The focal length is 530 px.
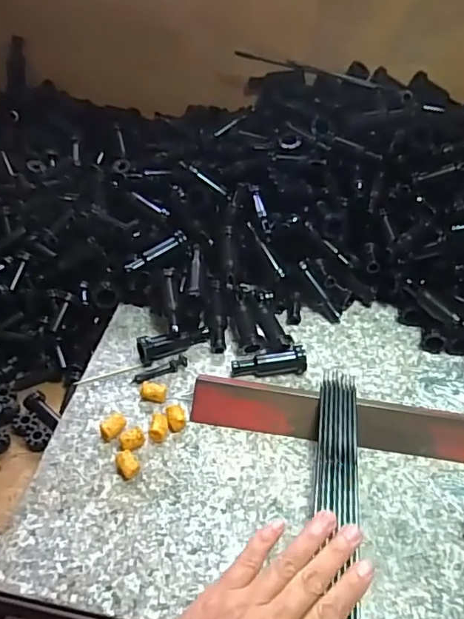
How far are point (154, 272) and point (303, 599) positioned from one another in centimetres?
30.8

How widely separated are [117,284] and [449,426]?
0.327 metres

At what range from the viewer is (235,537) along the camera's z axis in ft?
1.193

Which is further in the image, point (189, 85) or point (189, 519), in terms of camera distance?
point (189, 85)

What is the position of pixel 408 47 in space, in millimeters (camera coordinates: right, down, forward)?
(203, -295, 626)

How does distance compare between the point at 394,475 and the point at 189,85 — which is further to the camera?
the point at 189,85

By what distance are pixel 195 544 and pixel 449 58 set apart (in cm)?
59.0

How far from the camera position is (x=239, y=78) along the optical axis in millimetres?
700

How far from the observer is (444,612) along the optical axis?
1.104ft

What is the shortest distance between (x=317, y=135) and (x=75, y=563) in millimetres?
481

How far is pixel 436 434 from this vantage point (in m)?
0.447

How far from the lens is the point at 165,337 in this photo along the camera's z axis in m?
0.474

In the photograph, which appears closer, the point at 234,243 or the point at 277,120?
the point at 234,243

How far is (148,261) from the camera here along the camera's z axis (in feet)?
1.648

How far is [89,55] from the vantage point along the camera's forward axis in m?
0.741

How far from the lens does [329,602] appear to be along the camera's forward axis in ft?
0.968

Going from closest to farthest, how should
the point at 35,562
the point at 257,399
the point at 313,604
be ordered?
the point at 313,604, the point at 35,562, the point at 257,399

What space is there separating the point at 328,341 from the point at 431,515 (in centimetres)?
18.8

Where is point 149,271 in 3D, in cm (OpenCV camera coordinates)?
(-7.7, -3.3, 49.8)

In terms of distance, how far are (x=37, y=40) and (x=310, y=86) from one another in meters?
0.362

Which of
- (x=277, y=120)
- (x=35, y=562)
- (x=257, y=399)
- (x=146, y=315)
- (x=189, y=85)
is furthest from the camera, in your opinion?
(x=189, y=85)

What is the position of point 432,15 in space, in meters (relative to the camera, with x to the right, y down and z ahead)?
(0.220, -0.317, 0.602)

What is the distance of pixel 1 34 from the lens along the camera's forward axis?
720 mm
